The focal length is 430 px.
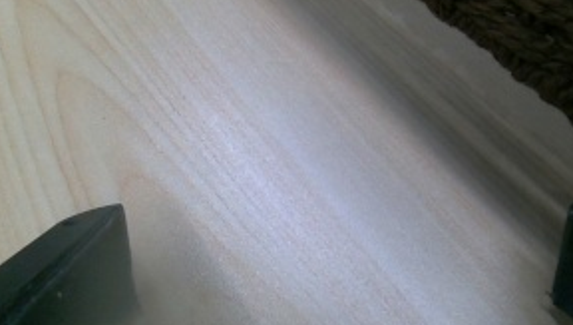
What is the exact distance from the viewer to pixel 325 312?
9.2 centimetres

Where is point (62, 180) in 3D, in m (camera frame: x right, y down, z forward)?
(-0.057, 0.005, 0.112)

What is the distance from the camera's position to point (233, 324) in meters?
0.09

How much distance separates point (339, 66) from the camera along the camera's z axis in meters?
0.13

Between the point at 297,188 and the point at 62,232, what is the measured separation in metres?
0.05

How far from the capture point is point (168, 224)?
0.10 m

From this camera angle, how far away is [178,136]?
0.12 metres

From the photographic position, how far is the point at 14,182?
112 mm

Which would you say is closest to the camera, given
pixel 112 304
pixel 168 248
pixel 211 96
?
pixel 112 304

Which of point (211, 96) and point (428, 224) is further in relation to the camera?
point (211, 96)

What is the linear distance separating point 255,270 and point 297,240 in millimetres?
12

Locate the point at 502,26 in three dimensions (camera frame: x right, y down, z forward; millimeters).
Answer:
(58, -36, 116)

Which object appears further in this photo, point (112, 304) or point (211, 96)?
point (211, 96)

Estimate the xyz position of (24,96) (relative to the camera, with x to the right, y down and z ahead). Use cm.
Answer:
(-7.4, -1.8, 12.6)

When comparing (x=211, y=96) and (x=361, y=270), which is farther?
(x=211, y=96)

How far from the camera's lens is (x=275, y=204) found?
10.5 cm

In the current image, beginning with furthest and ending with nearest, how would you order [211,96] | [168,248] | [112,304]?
[211,96], [168,248], [112,304]

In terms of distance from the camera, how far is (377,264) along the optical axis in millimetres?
97

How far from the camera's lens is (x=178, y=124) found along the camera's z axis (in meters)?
0.12

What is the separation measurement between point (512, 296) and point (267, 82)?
83 mm

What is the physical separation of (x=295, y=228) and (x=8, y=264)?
5.7cm

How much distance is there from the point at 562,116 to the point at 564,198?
2.5cm

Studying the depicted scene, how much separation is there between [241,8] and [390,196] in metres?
0.08
